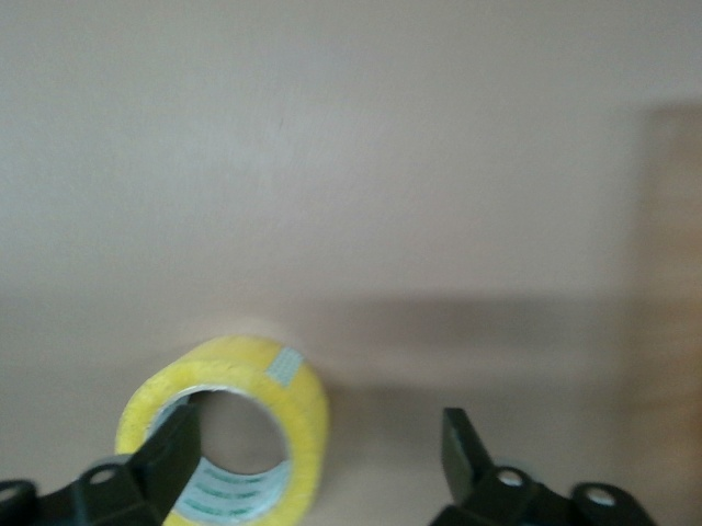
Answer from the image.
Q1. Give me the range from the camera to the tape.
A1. 216 mm

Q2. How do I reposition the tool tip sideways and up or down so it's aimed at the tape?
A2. left: 37 mm and up: 0 mm

